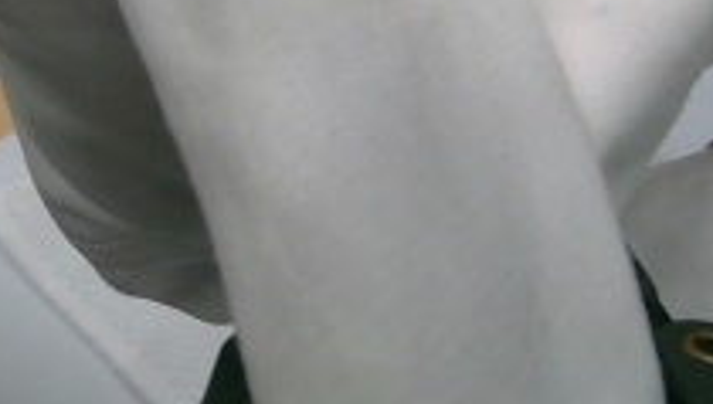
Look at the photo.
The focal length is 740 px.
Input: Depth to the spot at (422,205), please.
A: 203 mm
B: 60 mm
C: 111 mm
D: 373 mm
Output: B: 60 mm
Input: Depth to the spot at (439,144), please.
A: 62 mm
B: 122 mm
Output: A: 62 mm
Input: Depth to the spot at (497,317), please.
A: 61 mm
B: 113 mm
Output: A: 61 mm
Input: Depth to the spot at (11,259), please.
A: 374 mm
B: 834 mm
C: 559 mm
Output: A: 374 mm
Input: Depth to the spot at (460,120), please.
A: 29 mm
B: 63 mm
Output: B: 63 mm
